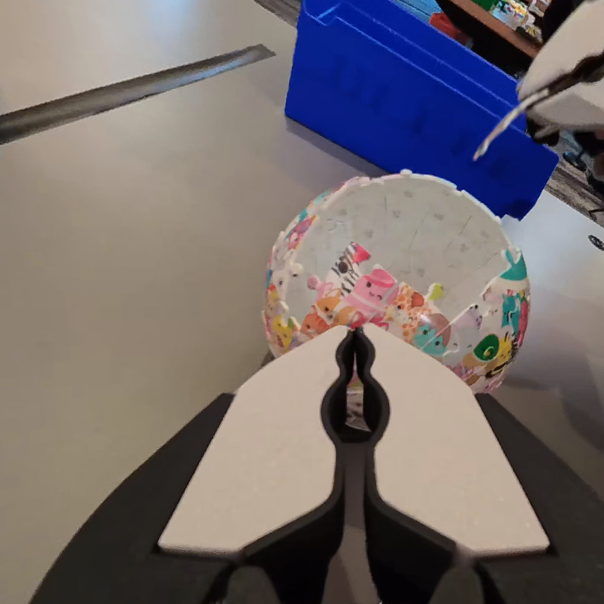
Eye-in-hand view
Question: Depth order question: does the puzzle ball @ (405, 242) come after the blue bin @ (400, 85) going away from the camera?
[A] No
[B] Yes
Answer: A

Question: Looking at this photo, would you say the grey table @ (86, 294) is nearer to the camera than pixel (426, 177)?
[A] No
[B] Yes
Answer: A

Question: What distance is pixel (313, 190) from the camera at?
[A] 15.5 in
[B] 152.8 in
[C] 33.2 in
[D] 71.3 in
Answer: A

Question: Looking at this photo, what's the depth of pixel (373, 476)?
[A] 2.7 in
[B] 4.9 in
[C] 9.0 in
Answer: A

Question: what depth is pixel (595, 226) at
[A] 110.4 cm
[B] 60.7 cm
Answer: B

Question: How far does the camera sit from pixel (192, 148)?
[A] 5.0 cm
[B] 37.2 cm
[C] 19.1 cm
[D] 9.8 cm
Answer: B

